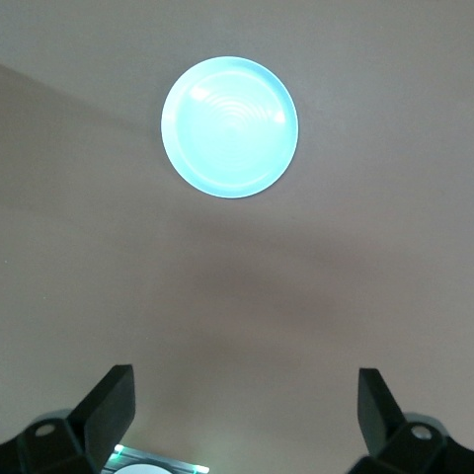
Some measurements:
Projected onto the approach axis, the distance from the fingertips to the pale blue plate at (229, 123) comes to 0.386 m.
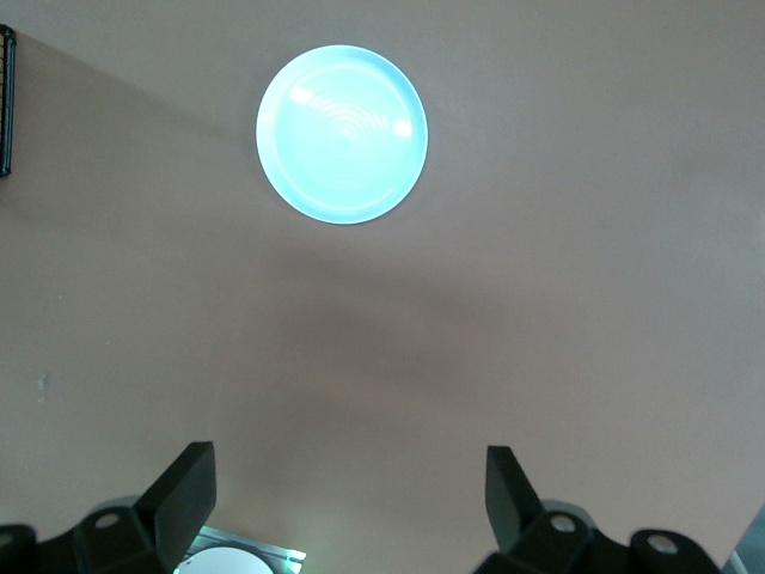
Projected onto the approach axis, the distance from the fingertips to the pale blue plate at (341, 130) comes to 0.372 m.
